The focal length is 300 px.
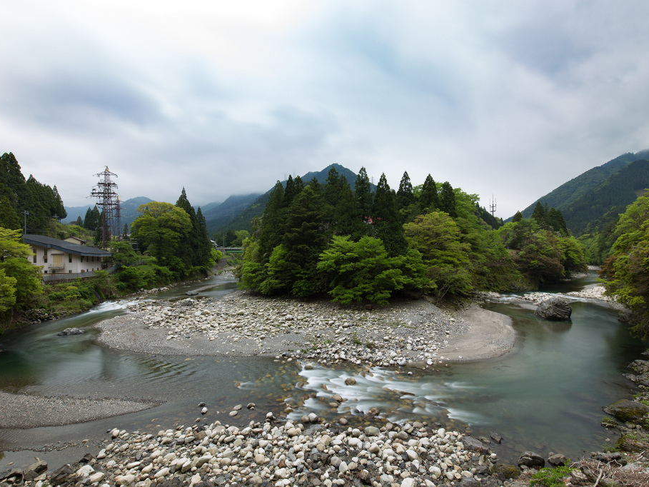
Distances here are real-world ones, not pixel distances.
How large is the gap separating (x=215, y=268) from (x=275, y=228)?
133 feet

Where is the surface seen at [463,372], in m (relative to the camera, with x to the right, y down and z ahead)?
(5.81, 5.41, 12.67)

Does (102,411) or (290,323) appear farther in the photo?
(290,323)

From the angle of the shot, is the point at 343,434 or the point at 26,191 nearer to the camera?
the point at 343,434

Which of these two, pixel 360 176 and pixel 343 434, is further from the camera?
pixel 360 176

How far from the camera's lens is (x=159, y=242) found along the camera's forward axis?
1682 inches

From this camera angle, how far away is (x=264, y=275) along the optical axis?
91.2ft

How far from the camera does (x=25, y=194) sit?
43.2 m

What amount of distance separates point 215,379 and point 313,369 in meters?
3.94

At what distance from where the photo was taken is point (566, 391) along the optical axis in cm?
1120

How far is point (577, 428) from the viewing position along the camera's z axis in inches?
345

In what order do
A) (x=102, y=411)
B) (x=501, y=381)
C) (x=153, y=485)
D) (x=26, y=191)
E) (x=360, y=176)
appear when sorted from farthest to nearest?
(x=26, y=191) > (x=360, y=176) > (x=501, y=381) > (x=102, y=411) > (x=153, y=485)

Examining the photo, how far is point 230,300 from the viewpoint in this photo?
90.8 feet

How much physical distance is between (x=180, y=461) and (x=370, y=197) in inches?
867

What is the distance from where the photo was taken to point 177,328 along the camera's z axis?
17902mm

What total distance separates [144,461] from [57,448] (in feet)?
9.42

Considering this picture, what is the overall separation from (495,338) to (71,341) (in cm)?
2388

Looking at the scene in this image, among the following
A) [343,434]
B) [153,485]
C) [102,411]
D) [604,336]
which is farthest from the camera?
[604,336]

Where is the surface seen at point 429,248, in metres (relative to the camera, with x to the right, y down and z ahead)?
(8.90, 0.40, 25.68)

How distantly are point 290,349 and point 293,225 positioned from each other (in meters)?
13.0

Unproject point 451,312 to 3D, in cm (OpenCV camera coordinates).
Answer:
(957, 522, 2284)

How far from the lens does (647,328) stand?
1719 centimetres

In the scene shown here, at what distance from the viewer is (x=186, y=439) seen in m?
7.47
